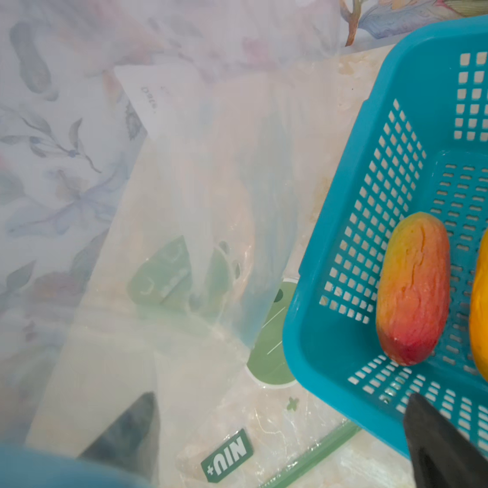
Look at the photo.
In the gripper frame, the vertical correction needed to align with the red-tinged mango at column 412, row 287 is 3.2 cm down.
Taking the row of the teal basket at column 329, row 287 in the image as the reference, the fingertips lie below it.
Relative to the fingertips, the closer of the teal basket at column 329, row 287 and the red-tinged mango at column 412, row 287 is the teal basket.
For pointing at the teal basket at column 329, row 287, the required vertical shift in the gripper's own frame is down.
